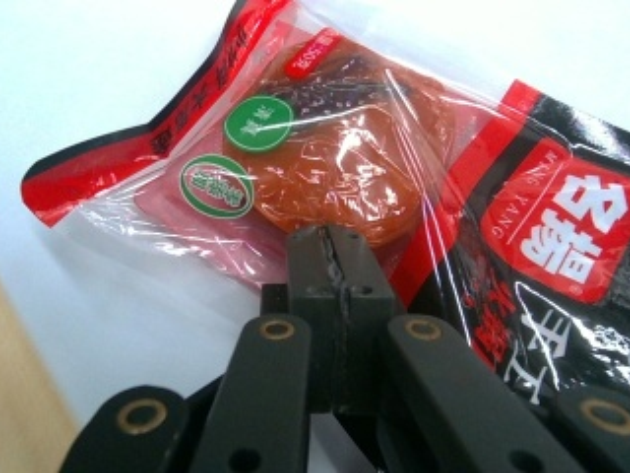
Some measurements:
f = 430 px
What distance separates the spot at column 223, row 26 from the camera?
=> 15.1 cm
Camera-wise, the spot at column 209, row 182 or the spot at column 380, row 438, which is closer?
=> The spot at column 380, row 438
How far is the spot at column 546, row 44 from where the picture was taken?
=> 15.7 cm
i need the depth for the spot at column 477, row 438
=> 5.0 cm
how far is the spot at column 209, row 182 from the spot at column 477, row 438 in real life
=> 8.3 cm
